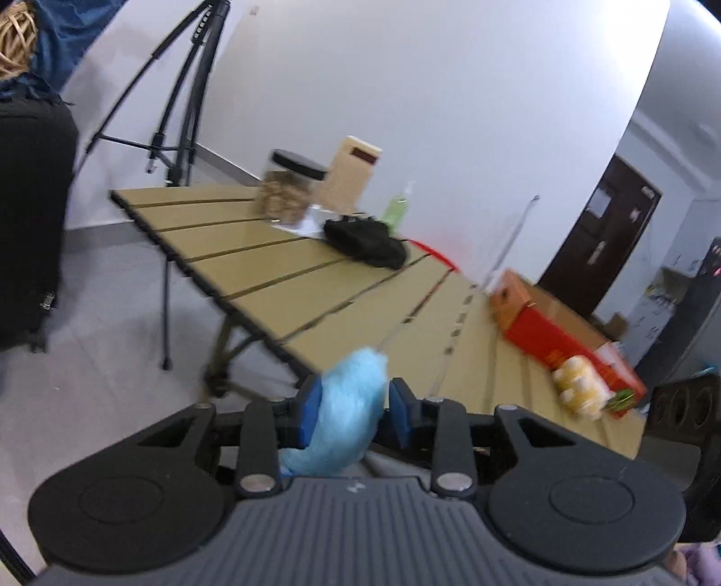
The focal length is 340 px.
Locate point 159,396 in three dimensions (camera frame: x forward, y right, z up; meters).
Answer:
(0.653, -0.452, -0.218)

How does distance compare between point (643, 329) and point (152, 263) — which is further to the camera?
point (643, 329)

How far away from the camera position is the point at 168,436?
0.260 feet

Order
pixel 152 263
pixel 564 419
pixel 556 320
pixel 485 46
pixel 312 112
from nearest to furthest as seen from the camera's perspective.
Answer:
pixel 564 419 → pixel 556 320 → pixel 152 263 → pixel 485 46 → pixel 312 112

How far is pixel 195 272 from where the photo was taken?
10.70 inches

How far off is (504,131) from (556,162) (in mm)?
312

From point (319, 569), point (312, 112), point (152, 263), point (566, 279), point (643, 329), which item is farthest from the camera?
point (566, 279)

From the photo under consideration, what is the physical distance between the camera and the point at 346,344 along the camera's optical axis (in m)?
0.290

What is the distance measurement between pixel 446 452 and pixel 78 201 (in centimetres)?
119.8

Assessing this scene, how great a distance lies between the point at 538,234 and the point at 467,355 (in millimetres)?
1450

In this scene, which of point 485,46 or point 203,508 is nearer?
point 203,508

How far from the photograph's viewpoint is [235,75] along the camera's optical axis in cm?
205.6

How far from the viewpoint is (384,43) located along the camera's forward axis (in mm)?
1569

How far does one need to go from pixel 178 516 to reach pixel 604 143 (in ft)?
6.451

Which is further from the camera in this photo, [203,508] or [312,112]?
[312,112]

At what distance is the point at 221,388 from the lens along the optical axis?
0.411 m

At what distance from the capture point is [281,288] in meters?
0.316

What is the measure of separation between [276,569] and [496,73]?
1.986m

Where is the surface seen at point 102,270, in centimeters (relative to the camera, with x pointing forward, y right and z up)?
(85.8, -82.3, 10.1)

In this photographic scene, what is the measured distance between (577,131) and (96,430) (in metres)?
2.165

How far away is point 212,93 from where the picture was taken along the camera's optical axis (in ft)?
7.200

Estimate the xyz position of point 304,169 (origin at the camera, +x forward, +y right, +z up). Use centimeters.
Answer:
(42.4, -7.1, 17.7)

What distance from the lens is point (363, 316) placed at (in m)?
0.345
